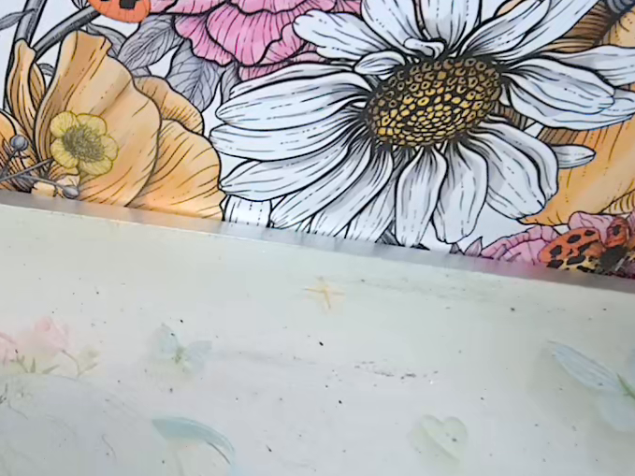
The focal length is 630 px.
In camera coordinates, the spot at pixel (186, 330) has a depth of 0.463 metres.
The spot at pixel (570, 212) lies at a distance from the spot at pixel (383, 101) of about 0.232 metres.
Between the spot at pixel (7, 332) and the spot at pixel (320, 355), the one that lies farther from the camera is the spot at pixel (320, 355).
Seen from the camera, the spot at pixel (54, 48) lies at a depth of 0.460 metres.
